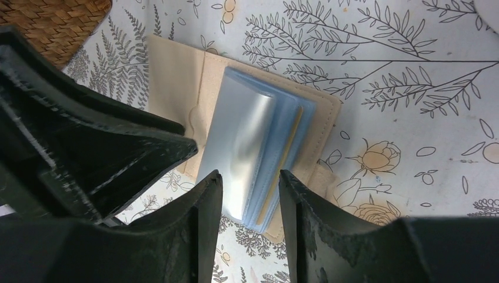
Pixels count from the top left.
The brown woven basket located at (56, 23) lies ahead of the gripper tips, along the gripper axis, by sixteen centimetres.
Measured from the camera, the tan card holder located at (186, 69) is twenty centimetres away.
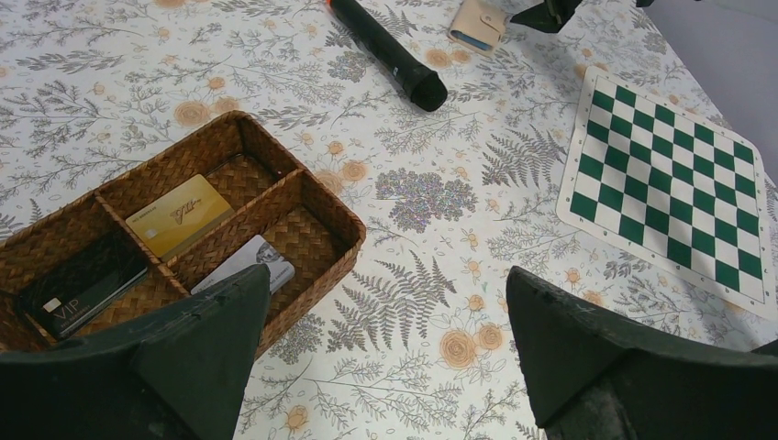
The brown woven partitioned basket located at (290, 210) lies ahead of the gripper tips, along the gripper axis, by twenty-one centimetres.
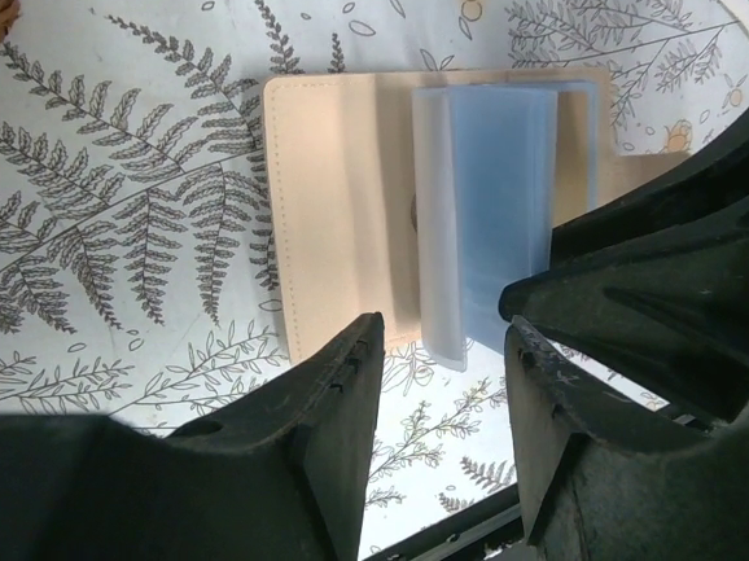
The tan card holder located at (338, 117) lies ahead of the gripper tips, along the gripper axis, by eight centimetres.
